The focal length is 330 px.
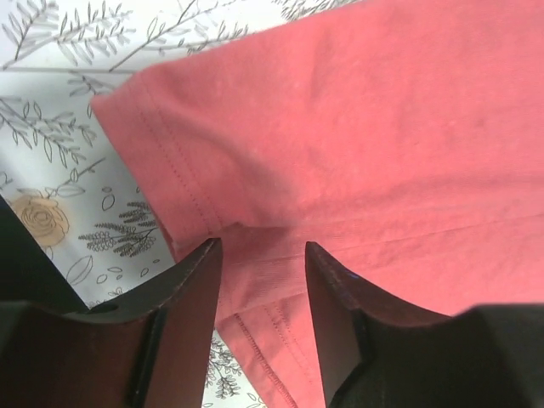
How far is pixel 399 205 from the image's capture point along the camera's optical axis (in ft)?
0.548

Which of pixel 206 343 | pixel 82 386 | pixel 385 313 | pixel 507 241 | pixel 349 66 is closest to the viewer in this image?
pixel 82 386

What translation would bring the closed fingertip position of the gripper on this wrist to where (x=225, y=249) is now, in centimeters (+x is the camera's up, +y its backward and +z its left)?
(-0.2, -0.6, 1.7)

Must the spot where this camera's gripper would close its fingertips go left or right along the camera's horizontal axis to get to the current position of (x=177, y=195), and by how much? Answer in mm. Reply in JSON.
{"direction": "left", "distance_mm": 33}

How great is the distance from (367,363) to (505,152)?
0.158m

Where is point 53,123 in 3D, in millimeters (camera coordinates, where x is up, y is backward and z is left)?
(35, -140, 90)

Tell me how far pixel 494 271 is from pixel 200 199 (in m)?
0.179

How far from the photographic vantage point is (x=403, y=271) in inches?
7.38

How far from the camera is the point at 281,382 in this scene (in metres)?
0.202

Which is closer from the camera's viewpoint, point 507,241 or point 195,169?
point 195,169

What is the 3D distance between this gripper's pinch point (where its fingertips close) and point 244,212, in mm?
18

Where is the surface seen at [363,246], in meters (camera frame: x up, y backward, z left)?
(-0.021, -0.172, -0.051)

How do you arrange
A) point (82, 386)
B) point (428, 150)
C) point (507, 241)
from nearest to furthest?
1. point (82, 386)
2. point (428, 150)
3. point (507, 241)

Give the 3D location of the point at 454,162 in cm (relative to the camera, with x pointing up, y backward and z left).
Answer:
(2.2, -16.4, -9.4)

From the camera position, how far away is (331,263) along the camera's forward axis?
4.38 inches

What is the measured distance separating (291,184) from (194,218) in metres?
0.045

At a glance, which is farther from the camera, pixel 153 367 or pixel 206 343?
pixel 206 343

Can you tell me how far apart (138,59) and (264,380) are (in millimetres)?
185

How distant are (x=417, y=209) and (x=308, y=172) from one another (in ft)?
0.210

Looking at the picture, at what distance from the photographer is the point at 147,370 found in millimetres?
61

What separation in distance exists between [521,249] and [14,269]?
0.269 meters

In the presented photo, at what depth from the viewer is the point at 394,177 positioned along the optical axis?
16.2cm

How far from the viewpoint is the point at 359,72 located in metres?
0.142

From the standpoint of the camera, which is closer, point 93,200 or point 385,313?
point 385,313

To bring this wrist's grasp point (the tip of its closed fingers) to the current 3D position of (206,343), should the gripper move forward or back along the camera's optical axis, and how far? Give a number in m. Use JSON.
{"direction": "back", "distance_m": 0.032}

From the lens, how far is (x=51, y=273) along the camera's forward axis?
151 mm

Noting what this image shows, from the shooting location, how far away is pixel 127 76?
0.137 metres
